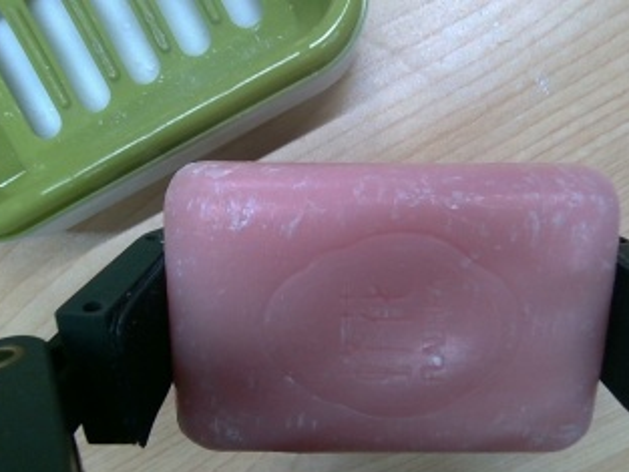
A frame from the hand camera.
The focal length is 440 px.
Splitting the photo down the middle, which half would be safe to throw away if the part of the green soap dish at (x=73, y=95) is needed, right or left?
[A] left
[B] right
B
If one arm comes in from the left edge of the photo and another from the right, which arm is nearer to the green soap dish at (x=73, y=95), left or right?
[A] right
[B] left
B
